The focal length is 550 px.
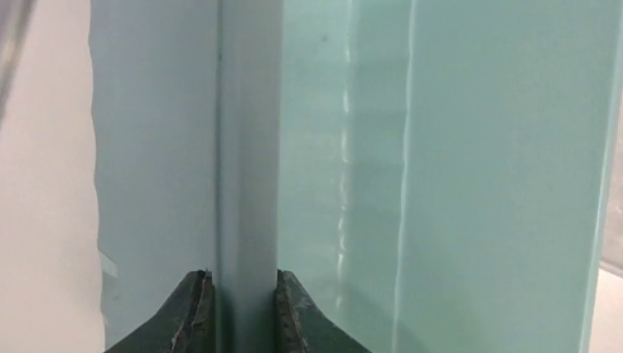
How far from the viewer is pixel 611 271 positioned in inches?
14.79

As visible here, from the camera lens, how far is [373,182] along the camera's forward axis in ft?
0.982

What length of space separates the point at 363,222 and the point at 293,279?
176 millimetres

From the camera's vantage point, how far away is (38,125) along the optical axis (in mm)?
378

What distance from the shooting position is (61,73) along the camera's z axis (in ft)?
1.232

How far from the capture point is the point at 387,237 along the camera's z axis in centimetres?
30.4

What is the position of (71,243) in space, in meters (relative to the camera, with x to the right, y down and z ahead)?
(-0.176, 0.049, 0.383)

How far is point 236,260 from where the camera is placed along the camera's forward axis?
4.44 inches

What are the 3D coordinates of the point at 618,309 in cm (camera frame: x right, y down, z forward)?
(20.2, 8.9, 37.8)

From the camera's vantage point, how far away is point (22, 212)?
1.255 ft

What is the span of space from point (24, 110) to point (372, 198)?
258mm

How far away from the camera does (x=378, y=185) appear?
11.80 inches

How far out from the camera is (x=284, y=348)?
0.307 ft

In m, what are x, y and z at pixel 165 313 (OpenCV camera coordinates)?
(-0.029, 0.027, 0.103)
